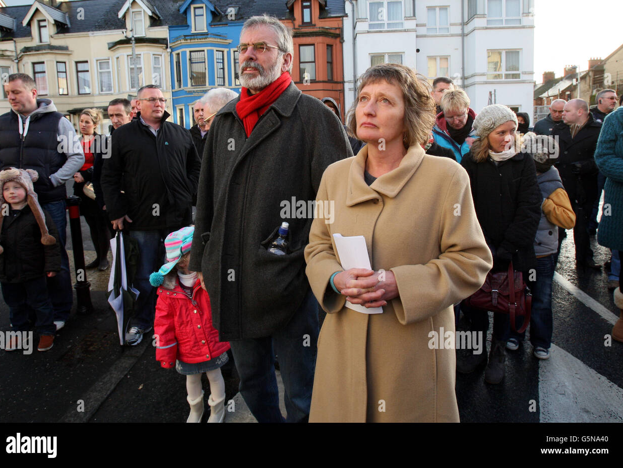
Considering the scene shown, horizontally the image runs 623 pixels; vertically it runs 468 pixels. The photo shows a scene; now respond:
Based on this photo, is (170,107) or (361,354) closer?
(361,354)

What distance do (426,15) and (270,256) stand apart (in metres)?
31.8

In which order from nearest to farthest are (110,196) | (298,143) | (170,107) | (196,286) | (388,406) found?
(388,406)
(298,143)
(196,286)
(110,196)
(170,107)

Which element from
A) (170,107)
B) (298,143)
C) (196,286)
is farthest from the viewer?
(170,107)

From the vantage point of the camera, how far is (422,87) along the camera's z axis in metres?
2.04

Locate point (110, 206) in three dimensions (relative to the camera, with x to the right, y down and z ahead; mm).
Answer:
(-1940, -267, 4353)

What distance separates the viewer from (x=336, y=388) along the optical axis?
6.58 feet

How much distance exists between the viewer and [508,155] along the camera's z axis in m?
3.46

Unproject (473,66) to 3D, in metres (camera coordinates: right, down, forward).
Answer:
(10.24, -10.57, 28.71)

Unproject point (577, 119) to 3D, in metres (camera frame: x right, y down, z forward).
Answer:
(4.01, -1.72, 6.87)

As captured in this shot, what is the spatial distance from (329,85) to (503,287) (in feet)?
91.5

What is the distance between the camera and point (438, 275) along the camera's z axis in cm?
181

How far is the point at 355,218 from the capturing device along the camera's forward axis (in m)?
1.98

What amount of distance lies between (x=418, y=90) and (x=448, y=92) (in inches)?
111

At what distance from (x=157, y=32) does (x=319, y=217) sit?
112ft

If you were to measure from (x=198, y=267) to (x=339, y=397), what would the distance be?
3.96ft

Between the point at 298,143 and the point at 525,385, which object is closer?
the point at 298,143

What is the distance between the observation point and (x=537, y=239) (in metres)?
3.86

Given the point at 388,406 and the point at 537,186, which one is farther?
the point at 537,186

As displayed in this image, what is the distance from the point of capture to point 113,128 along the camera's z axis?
603 cm

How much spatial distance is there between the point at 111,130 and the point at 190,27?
2860 cm

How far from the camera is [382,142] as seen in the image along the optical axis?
2.01m

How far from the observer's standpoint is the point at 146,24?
104ft
